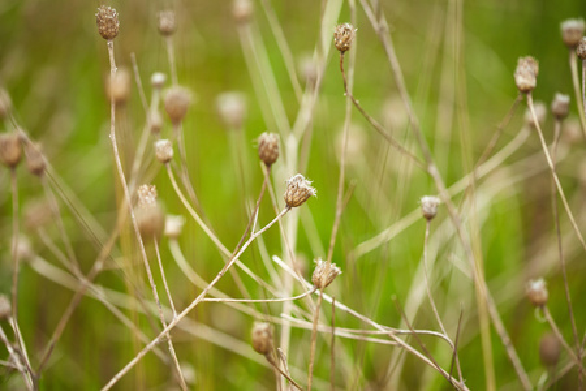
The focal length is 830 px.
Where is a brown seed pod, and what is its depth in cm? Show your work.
Location: (526, 74)
Edge pixels: (524, 93), (529, 56)
Apparent size = sqrt((529 - 524)**2 + (93 - 56)**2) = 37 px
Actual size ~ 1.5 cm
Depth = focal length * actual size / apparent size = 830 * 1.5 / 37 = 33.6 cm
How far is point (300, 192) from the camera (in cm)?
31.1
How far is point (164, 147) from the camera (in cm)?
33.8
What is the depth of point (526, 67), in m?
0.341
